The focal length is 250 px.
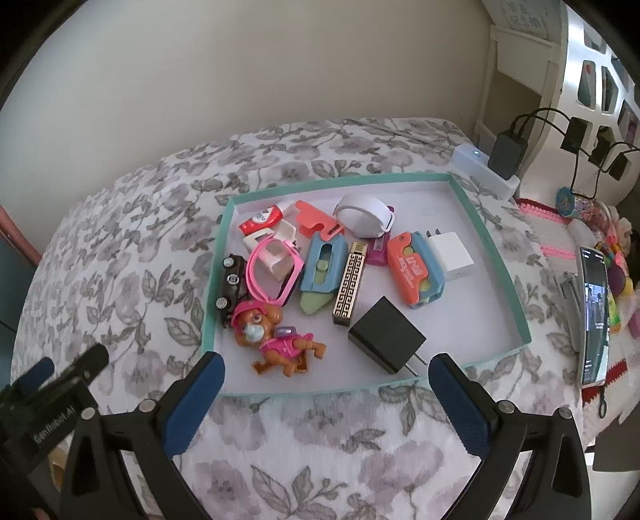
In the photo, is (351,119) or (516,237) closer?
(516,237)

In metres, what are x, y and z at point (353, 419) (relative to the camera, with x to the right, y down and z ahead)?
(0.023, 0.112, 0.177)

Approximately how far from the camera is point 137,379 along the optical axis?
205 millimetres

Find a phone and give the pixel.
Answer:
(593, 315)

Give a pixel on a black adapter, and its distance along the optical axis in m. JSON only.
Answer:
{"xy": [506, 154], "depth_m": 0.236}

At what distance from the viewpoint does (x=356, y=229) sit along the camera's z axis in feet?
0.84

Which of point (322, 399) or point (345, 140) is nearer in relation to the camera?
point (322, 399)

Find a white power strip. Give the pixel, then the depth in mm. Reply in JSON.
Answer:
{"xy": [466, 158], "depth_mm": 300}

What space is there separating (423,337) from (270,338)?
4.79 inches

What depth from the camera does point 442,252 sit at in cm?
21.3

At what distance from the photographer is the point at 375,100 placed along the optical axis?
424 mm

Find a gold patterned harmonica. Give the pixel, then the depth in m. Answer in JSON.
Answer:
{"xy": [349, 286], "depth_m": 0.212}

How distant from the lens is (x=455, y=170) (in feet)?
1.05

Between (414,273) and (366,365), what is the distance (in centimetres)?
9.1

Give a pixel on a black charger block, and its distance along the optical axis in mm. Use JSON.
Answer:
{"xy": [386, 340], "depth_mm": 179}

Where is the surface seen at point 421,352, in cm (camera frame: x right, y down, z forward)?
(8.5, 6.1, 19.7)

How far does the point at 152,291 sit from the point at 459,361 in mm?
356

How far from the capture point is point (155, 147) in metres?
0.46

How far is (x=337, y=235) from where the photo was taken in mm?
244

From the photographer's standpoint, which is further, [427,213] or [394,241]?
[427,213]

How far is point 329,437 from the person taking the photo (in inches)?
6.74

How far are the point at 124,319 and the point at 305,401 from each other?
0.866 feet

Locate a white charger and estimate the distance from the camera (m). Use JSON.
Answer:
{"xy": [449, 251], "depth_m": 0.212}
